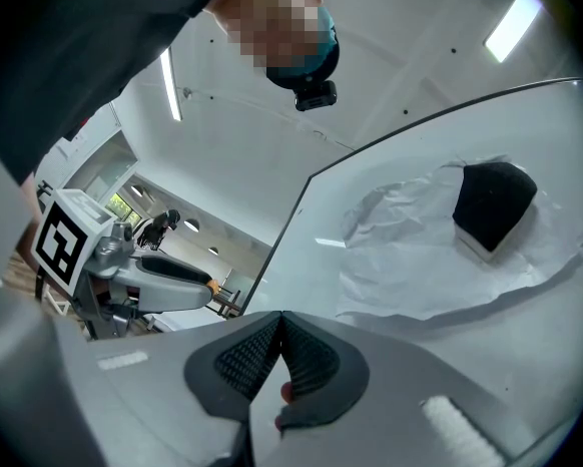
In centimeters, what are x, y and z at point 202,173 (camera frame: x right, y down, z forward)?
(-200.4, -137.2, 300.2)

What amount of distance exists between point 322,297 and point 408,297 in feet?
0.40

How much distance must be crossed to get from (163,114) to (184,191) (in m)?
2.03

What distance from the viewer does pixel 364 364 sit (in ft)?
0.13

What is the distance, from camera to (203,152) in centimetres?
285.1

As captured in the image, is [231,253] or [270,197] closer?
[270,197]

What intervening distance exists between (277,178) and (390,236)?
3.10 m

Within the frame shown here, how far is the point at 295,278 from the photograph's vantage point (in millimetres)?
295

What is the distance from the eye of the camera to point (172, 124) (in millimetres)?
2504

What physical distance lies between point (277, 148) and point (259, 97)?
37.72 inches

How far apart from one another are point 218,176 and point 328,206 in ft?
11.12

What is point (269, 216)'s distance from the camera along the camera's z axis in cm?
343.6

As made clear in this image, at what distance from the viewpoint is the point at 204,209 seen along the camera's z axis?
2.98 m

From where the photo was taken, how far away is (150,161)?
2.73 m

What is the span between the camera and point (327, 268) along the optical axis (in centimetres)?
25.0

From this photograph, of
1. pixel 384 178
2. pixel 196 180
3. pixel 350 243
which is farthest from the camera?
pixel 196 180

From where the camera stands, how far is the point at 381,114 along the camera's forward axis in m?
1.67

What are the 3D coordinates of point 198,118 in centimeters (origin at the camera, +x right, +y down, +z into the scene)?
(-193.3, -246.2, 243.8)

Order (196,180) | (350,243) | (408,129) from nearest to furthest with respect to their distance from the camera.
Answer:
(350,243), (408,129), (196,180)

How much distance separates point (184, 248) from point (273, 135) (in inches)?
200.65

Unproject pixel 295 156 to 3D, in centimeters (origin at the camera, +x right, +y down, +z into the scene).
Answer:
(7.4, -141.0, 261.7)

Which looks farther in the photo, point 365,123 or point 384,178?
point 365,123
